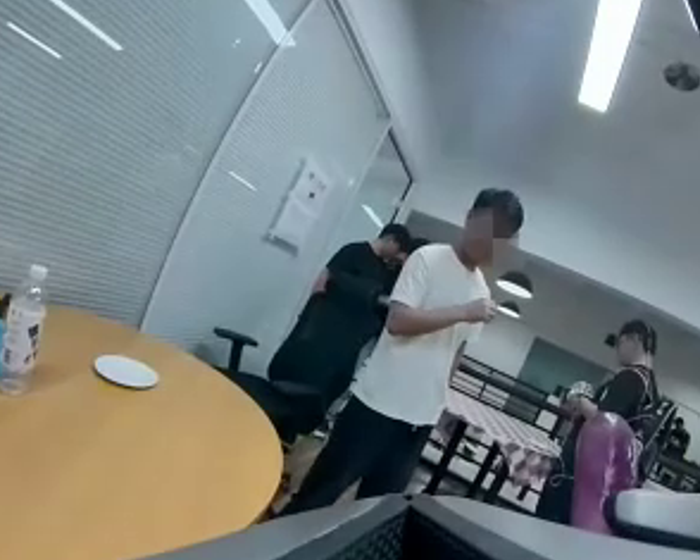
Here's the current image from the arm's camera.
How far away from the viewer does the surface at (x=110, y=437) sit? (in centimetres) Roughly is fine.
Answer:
It's roughly 57 centimetres from the lens.
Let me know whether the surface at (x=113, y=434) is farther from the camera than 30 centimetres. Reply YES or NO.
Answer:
YES
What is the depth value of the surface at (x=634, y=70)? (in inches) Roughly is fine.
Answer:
Around 67 inches.
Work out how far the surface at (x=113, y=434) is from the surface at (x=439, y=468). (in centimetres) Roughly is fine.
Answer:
Looks like 225 centimetres.
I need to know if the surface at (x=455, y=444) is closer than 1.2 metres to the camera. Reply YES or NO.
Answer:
NO
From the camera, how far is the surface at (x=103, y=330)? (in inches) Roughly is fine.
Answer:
Estimated at 40 inches.
